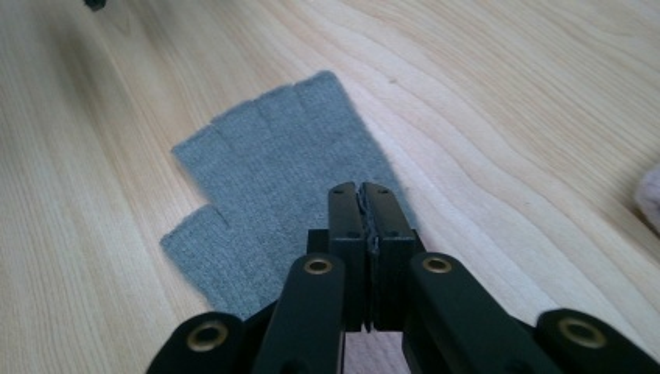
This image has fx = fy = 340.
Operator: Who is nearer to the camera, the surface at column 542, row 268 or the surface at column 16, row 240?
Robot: Closer: the surface at column 542, row 268
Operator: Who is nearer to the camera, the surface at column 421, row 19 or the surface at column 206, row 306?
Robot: Closer: the surface at column 206, row 306
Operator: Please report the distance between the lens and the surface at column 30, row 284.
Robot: That's 15.6cm.
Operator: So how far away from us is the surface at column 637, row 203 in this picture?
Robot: That's 14.9cm.
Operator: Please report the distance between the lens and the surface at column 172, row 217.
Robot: It's about 16.4cm away.
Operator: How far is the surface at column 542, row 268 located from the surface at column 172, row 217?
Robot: My estimate is 16.9cm.
